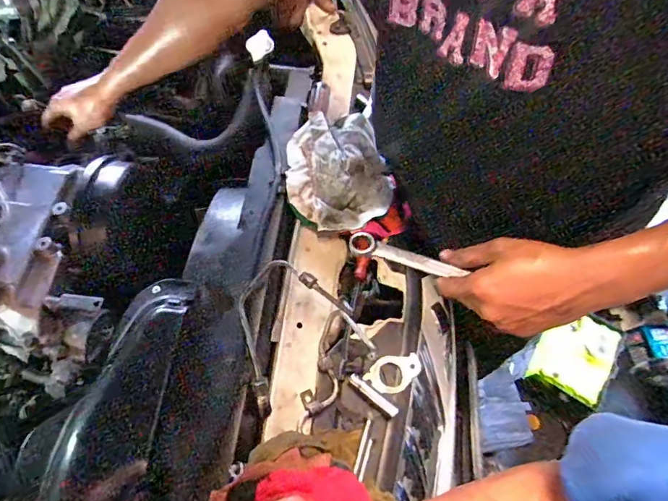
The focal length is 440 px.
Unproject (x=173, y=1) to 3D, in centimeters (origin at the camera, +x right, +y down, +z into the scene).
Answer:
(-19.9, -30.9, 51.1)

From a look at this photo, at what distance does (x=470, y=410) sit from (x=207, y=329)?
0.50 meters

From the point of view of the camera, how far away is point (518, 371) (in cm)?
149.1

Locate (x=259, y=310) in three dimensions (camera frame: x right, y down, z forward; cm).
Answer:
(-9.1, 7.1, 51.8)

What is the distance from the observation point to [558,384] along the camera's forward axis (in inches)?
55.20

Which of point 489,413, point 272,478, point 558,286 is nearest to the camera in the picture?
point 558,286

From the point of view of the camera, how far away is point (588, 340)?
4.825 feet

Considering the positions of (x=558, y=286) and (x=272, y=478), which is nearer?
(x=558, y=286)

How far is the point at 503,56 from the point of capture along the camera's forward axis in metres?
0.33

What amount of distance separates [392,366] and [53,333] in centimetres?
41.2

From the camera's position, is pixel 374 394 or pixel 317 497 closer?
pixel 317 497

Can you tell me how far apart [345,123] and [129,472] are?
1.667 ft

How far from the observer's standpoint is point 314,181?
1.952 feet

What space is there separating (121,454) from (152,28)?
0.50 meters

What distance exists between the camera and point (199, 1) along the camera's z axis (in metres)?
0.51

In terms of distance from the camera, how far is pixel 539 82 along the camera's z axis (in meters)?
0.33

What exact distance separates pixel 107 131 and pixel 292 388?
0.46m

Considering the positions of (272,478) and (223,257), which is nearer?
(272,478)

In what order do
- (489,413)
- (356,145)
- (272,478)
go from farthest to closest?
(489,413) → (356,145) → (272,478)

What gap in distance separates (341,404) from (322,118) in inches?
15.09

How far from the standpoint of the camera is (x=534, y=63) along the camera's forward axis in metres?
0.32

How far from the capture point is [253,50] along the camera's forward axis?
65.4 centimetres

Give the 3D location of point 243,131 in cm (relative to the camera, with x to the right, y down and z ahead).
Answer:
(-13.8, -17.9, 63.6)
